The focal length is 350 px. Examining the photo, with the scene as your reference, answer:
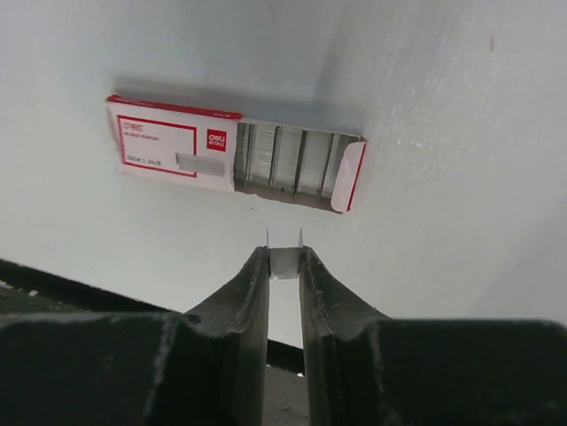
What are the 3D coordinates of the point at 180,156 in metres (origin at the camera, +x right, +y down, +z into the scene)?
(-0.054, -0.030, 0.176)

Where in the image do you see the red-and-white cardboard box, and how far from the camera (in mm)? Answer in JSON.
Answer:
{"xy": [167, 145], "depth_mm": 174}

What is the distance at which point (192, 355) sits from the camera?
0.04 meters

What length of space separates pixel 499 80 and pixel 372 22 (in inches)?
2.35

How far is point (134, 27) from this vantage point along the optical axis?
6.28 inches

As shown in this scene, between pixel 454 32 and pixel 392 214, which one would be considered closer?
pixel 454 32

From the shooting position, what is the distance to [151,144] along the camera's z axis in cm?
17.5

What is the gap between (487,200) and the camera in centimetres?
17.3

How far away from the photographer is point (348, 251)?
20.0 centimetres

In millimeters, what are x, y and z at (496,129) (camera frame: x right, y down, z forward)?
(95, -39, 156)

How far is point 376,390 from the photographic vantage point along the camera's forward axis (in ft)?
0.11

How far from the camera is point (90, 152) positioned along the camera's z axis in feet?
0.64

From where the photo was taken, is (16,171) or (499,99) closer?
(499,99)

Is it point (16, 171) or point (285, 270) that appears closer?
point (285, 270)

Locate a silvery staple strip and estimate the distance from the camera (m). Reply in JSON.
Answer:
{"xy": [284, 263], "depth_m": 0.142}

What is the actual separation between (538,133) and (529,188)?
2.7 centimetres

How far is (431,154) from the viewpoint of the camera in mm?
167

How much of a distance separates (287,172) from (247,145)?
0.02m

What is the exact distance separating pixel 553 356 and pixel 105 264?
0.825 ft
